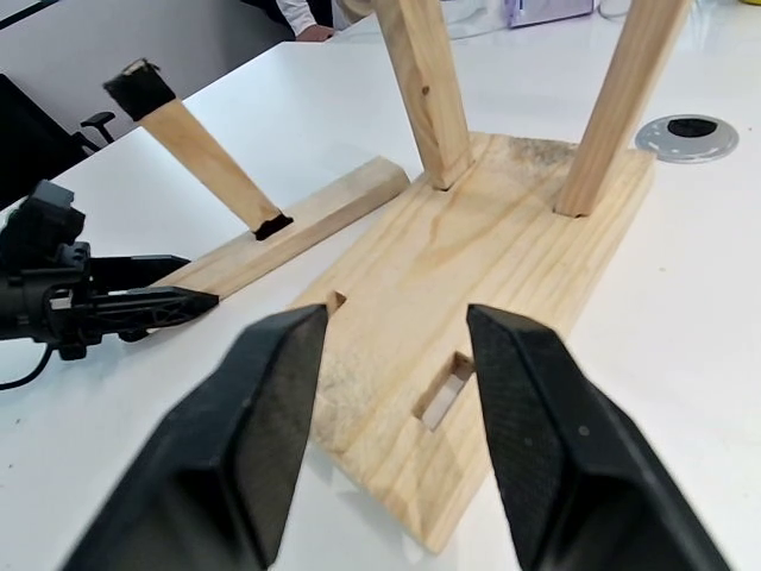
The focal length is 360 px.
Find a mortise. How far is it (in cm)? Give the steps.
Location: (436, 399)
Edges: (422, 421), (465, 357)
Span in the image = √((465 - 422)² + (421 - 357)²) = 77 px
Actual span ≈ 3.5 cm
Distance = focal length × actual span / span in the image = 360 × 3.5 / 77 = 16.4 cm
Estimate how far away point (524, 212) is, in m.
0.209
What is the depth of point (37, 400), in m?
0.256
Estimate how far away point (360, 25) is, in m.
0.671
